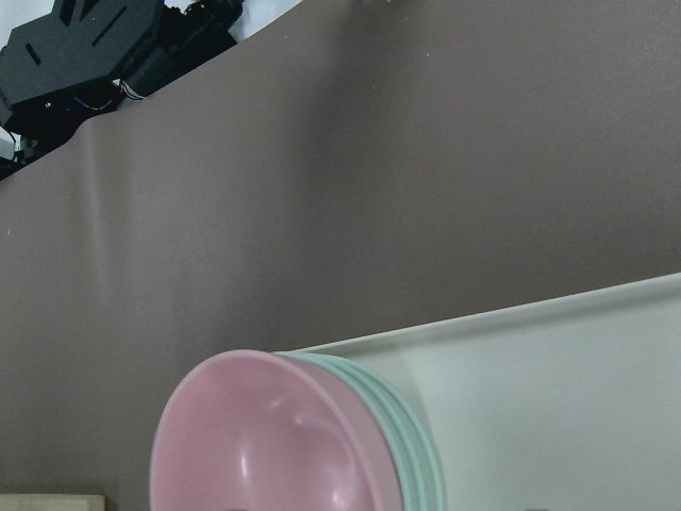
[request] How far would I have to move to get from the spot at (200, 136) to the green rims at (416, 446) in a straight line, in centimeters?
[reply] 32.5 centimetres
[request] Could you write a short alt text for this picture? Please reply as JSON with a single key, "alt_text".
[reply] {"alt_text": "A pink bowl nested with mint green ones beside a white surface on a grey-brown tabletop, with black equipment in the corner."}
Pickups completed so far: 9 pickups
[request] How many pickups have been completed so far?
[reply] So far, 9 pickups have been completed.
[request] How far does the camera sit from the pink bowl at (266, 446), in centimeters?
[reply] 29.2 centimetres
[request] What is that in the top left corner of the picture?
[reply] It's a piece of black equipment with slots in it and some thin wires showing.
[request] How far is it from the pink bowl at (266, 446) over to the spot at (493, 367), in centimeters?
[reply] 14.0 centimetres
[request] Quick one: depth of the spot at (105, 484), in centimeters?
[reply] 39.9 centimetres
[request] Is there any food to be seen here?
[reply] No, there's no food in view.
